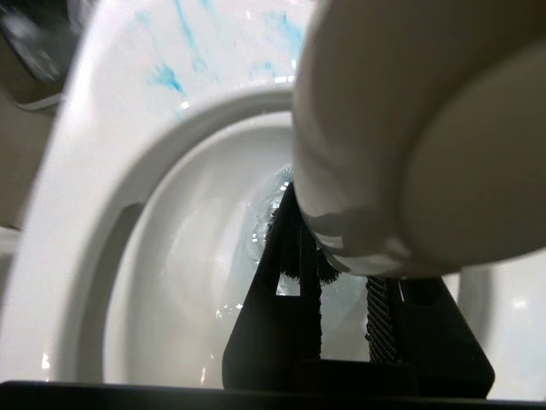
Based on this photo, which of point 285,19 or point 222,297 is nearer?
point 285,19

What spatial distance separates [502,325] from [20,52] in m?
0.499

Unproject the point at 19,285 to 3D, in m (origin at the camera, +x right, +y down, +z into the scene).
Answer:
(-0.166, 0.053, 0.252)

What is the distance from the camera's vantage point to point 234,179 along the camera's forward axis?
1.164 ft

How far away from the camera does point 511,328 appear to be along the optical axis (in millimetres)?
223

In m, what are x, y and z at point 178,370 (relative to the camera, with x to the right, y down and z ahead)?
(-0.094, 0.165, 0.370)

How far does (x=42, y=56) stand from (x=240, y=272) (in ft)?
1.020

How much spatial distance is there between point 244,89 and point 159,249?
0.186 metres

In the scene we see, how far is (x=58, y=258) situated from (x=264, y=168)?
18.1 cm

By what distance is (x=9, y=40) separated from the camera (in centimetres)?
39.1

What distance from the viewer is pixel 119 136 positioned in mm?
242

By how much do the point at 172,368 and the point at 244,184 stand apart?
0.194m

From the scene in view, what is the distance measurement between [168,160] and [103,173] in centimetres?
5.6

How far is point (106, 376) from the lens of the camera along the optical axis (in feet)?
1.016

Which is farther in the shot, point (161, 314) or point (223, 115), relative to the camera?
point (161, 314)

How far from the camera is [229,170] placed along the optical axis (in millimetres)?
346

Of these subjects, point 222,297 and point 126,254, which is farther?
point 222,297

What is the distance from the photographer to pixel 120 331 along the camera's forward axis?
1.051ft

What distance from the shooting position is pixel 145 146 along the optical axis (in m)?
0.242

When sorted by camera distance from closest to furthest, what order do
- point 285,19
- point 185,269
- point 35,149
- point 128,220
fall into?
point 285,19
point 128,220
point 185,269
point 35,149

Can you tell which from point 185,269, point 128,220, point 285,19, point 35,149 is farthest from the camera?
point 35,149

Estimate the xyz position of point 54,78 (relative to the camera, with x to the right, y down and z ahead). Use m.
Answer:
(-0.223, -0.130, 0.389)

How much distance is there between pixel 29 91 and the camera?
0.373 meters
